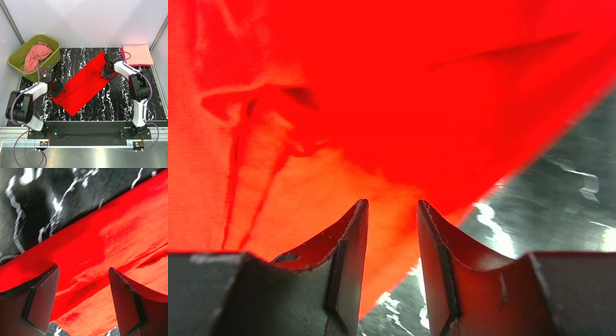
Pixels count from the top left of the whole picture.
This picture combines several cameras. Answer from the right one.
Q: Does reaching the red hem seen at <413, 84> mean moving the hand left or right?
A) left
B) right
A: B)
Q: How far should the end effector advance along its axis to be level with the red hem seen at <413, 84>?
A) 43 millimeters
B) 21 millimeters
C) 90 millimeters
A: A)
